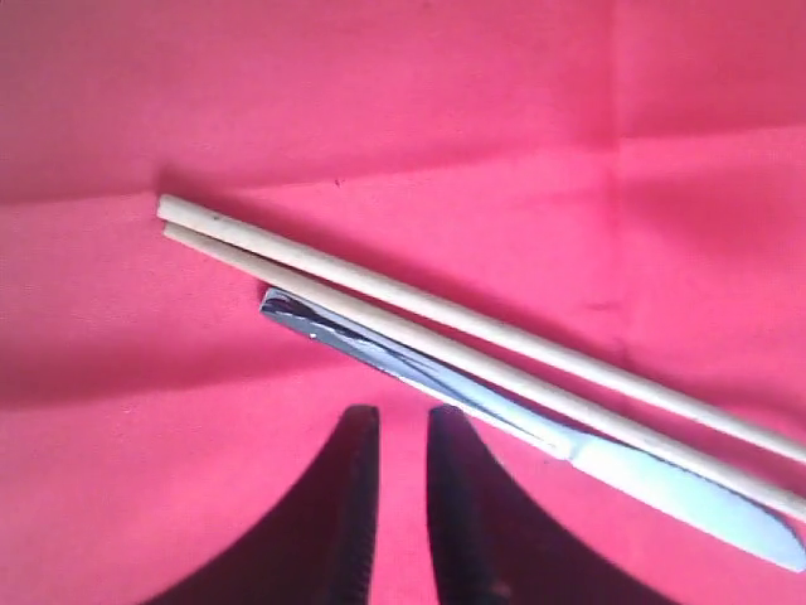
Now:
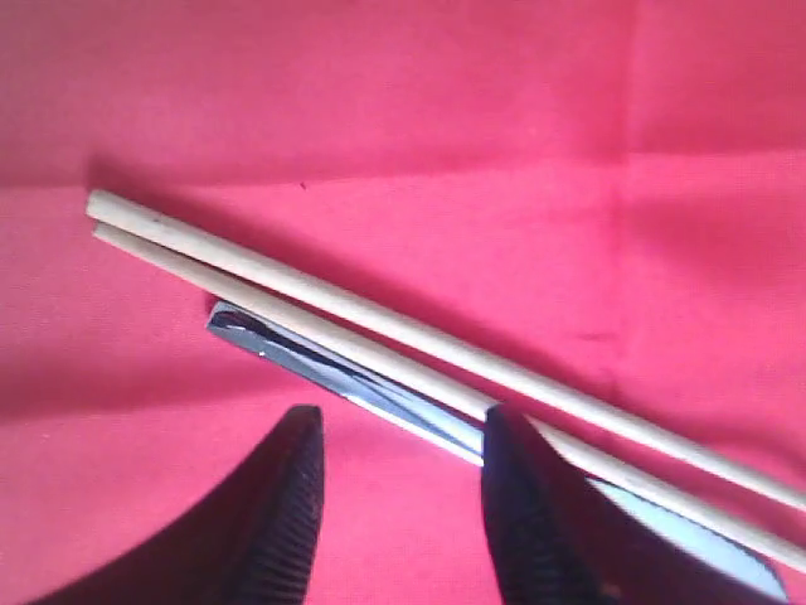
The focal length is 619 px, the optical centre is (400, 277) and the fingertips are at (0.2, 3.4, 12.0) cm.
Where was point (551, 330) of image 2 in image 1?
[563, 302]
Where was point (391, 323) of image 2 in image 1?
[419, 301]
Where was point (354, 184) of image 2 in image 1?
[380, 180]
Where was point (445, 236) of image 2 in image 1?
[461, 221]
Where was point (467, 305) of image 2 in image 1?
[486, 283]
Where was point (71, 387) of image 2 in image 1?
[146, 369]
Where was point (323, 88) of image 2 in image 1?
[348, 98]
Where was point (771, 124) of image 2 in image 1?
[750, 107]
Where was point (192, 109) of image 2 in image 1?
[240, 122]
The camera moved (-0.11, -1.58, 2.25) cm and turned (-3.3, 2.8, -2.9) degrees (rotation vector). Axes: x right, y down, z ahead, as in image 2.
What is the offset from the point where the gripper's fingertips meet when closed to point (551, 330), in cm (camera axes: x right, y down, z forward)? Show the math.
In image 1: (563, 302)
Lens distortion: small
With the camera's turn undone = (563, 302) rotated by (3.3, -2.8, 2.9) degrees = (530, 274)
Disparity in y = 274 - 330 = -56 px
Pixels from centre = 274 - 277 = -3 px
Depth = (focal length · move down - pixels from centre · move ahead) / disparity = (619 · (-1.58) - (-3) · 2.25) / (-56) = (-978.02 - (-6.75)) / (-56) = -971.27 / (-56) = 17.3 cm
Right of the camera = (x - centre x) · depth / focal length = (551 - 400) · 17.3 / 619 = 4.2 cm
Down from the camera = (y - centre y) · depth / focal length = (330 - 277) · 17.3 / 619 = 1.5 cm
Offset = (right, down, depth) - fingertips = (4.2, 1.5, 17.3) - (0.2, 3.4, 12.0) = (4.0, -1.9, 5.3) cm
Would the fingertips close on that exact spot? no
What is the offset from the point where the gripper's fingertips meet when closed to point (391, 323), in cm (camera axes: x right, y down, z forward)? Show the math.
In image 1: (419, 301)
Lens distortion: small
With the camera's turn undone = (419, 301) rotated by (3.3, -2.8, 2.9) degrees = (388, 266)
Disparity in y = 266 - 323 = -57 px
Pixels from centre = 266 - 277 = -11 px
Depth = (focal length · move down - pixels from centre · move ahead) / disparity = (619 · (-1.58) - (-11) · 2.25) / (-57) = (-978.02 - (-24.75)) / (-57) = -953.27 / (-57) = 16.7 cm
Right of the camera = (x - centre x) · depth / focal length = (391 - 400) · 16.7 / 619 = -0.2 cm
Down from the camera = (y - centre y) · depth / focal length = (323 - 277) · 16.7 / 619 = 1.2 cm
Offset = (right, down, depth) - fingertips = (-0.2, 1.2, 16.7) - (0.2, 3.4, 12.0) = (-0.4, -2.2, 4.7) cm
Would the fingertips close on that exact spot? no
